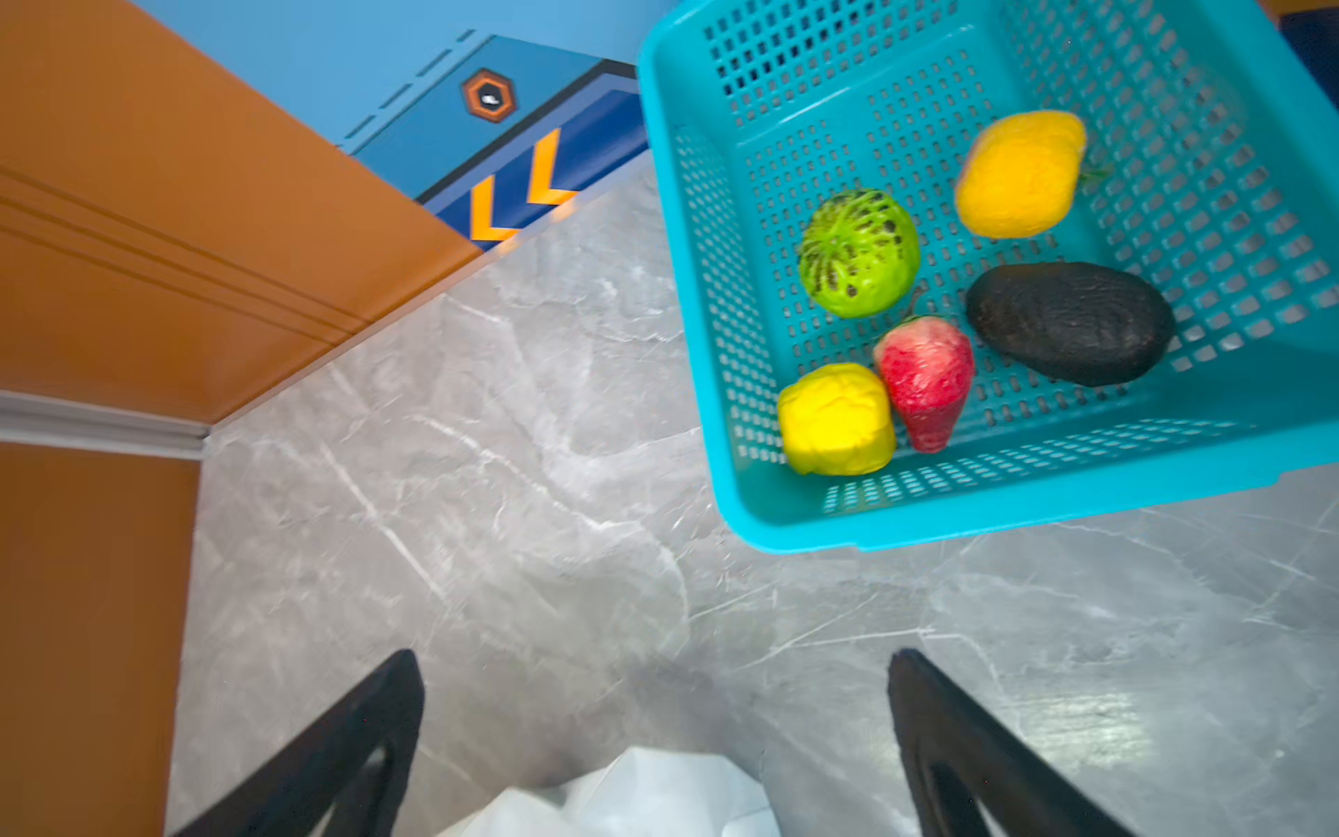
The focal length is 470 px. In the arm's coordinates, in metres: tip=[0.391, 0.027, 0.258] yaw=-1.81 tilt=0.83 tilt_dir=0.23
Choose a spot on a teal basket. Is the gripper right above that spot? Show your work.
Teal basket: pixel (941, 523)
Going straight down, the gripper lands at: (816, 576)
Gap right in the picture: about 0.067 m
Gap up in the picture: about 0.029 m
Picture right, in the arm's axes = (cos(yaw), sin(yaw)) = (cos(-1.81), sin(-1.81)) = (-0.237, -0.972)
Picture up, in the arm's axes = (-sin(yaw), cos(yaw)) = (0.972, -0.237)
Move = gap right * picture right + gap up * picture up = 0.067 * (-0.237, -0.972) + 0.029 * (0.972, -0.237) = (0.012, -0.072) m
New position = tip + move = (0.391, 0.027) + (0.012, -0.072) = (0.403, -0.045) m
Distance to move = sqrt(0.012^2 + (-0.072)^2) = 0.073 m
Lined up (within 0.02 m)? 0.073 >= 0.02, so no
